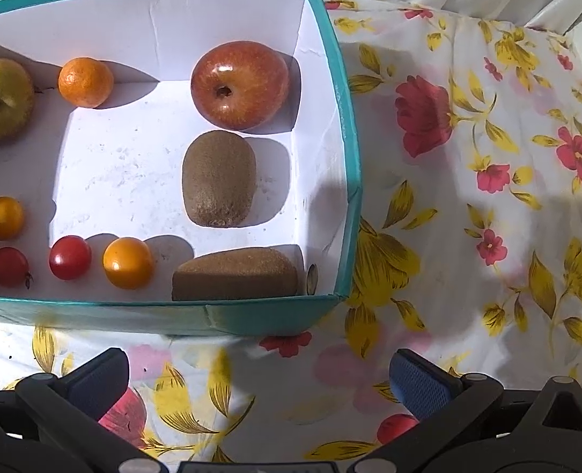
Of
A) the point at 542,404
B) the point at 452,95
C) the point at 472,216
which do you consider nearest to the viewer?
the point at 542,404

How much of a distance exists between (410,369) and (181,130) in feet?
0.787

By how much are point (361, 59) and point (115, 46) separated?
210 mm

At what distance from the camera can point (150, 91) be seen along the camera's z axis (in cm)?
29.3

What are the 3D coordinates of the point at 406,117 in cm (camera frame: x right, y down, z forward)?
(9.8, -10.0, 31.8)

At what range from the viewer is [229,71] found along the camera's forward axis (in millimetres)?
242

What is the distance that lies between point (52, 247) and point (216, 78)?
0.501ft

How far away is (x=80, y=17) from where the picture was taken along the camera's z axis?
222 mm

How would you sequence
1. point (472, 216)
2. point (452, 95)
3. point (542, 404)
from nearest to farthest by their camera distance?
point (542, 404) → point (472, 216) → point (452, 95)

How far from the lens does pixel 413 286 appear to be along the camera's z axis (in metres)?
0.269

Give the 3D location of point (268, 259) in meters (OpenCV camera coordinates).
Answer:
(-0.013, 0.013, 0.228)

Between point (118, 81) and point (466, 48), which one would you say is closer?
point (118, 81)

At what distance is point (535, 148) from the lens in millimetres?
337

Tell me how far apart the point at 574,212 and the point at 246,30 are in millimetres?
337

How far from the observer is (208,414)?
8.78 inches

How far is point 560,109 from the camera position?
1.218ft

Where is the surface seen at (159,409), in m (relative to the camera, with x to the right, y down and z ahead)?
(-0.080, 0.106, 0.219)

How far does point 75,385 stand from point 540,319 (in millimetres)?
326

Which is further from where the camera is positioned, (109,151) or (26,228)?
(109,151)

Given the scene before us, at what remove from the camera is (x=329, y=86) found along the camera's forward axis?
20.8 centimetres

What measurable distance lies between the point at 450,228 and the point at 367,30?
20.8cm

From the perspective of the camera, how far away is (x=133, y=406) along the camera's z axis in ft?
0.712
